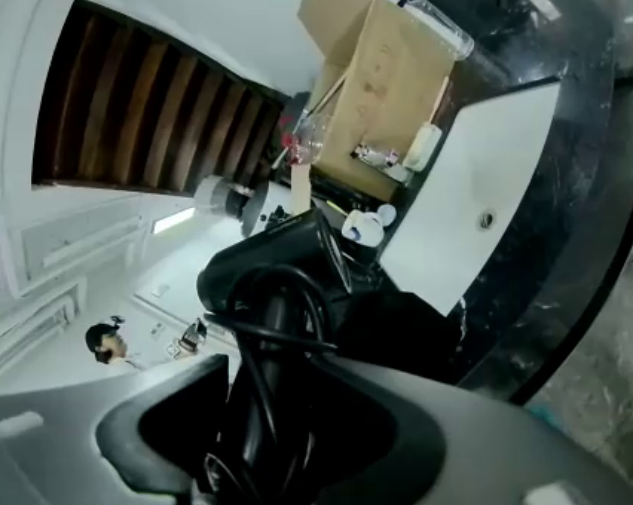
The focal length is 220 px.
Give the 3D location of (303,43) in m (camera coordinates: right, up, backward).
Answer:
(-0.015, 1.253, -1.062)

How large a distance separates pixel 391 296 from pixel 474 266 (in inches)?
7.11

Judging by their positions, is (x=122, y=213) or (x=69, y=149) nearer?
(x=69, y=149)

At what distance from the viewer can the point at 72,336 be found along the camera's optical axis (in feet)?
4.154

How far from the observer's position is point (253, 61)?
1534 mm

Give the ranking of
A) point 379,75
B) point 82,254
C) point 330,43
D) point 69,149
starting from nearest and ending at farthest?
1. point 379,75
2. point 330,43
3. point 69,149
4. point 82,254

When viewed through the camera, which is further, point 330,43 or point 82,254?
point 82,254

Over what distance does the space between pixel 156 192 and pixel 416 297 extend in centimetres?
209.0

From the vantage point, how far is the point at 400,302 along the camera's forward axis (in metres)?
0.421

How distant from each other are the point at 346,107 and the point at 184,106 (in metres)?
1.732

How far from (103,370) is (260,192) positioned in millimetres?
2082

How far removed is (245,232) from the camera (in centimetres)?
167.8

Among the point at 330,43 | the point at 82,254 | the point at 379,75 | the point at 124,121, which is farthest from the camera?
the point at 82,254

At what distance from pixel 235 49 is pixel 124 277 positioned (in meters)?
2.816

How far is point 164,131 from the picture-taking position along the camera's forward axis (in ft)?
4.746

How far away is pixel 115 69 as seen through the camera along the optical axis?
0.849 metres

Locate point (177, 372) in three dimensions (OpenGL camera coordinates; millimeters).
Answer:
(-53, -49, -73)

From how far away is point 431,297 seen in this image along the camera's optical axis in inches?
14.18

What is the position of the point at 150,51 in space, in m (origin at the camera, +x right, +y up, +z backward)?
(-1.141, 1.513, -1.011)

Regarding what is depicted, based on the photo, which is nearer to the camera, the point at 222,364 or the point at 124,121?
the point at 222,364

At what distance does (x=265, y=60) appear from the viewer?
1.450m

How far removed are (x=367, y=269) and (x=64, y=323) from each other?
8.412 feet

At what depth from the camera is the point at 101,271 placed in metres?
1.918
